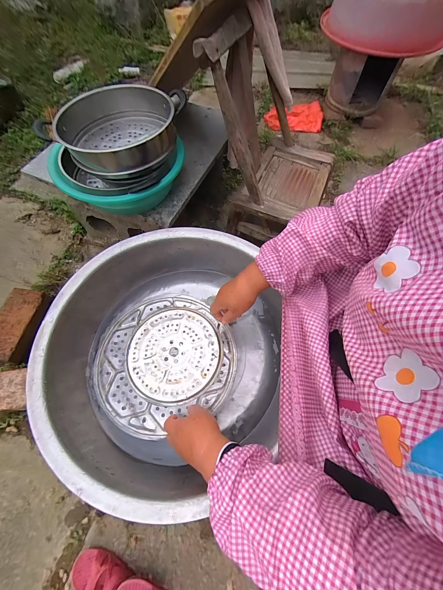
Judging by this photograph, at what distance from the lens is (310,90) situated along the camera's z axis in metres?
1.628

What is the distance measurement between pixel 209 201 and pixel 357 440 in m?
1.073

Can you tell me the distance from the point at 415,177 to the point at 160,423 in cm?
57.6

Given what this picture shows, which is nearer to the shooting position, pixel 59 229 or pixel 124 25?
pixel 59 229

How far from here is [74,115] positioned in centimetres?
64.7

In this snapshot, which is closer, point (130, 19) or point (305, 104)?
point (305, 104)

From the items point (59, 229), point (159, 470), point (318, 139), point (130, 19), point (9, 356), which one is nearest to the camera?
point (159, 470)

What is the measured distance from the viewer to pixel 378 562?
0.654 feet

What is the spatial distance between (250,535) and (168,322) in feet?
1.403

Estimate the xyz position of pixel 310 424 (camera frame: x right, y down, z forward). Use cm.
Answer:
(14.4, 20.9, 38.1)

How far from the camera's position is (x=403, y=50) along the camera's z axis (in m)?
1.120

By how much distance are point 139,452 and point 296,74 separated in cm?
224.4

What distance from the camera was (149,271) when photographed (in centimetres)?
63.9

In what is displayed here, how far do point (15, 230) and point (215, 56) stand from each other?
108.6 centimetres

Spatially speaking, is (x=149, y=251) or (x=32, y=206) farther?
(x=32, y=206)

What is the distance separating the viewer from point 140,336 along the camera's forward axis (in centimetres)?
58.5

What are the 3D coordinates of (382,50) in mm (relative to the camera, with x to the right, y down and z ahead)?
(727, -1109, 1070)

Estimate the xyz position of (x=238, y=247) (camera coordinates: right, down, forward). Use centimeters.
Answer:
(4.1, -11.7, 58.1)

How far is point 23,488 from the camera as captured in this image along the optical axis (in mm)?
637

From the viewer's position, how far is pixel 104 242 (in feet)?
3.255

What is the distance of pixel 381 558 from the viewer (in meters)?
0.202

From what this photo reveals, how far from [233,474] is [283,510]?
64 mm

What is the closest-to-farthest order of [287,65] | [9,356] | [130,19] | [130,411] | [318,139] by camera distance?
[130,411] < [9,356] < [318,139] < [287,65] < [130,19]
